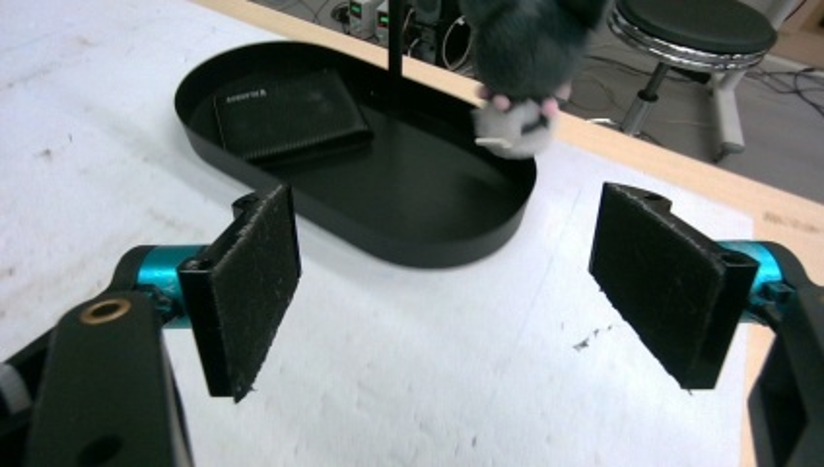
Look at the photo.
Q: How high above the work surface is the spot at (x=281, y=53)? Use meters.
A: approx. 0.023m
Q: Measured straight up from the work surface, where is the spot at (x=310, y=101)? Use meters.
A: approx. 0.018m
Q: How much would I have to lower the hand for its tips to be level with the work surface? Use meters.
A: approx. 0.134m
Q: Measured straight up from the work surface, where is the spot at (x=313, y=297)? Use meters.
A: approx. 0.000m
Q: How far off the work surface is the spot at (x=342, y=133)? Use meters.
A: approx. 0.019m
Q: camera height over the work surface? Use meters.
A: approx. 0.224m
